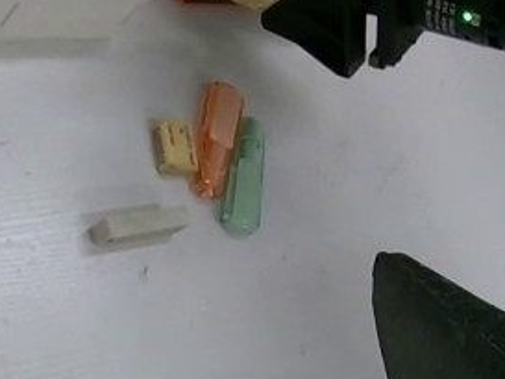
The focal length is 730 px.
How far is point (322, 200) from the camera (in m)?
0.52
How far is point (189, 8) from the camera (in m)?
0.51
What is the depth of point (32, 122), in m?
0.40
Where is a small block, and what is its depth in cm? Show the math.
Location: (152, 224)
Edge pixels: (89, 234), (188, 218)
Apparent size = sqrt((188 - 89)^2 + (234 - 218)^2) = 100 px
True size ≈ 5.8 cm
Depth = focal length * true size / apparent size = 730 * 5.8 / 100 = 42.3 cm
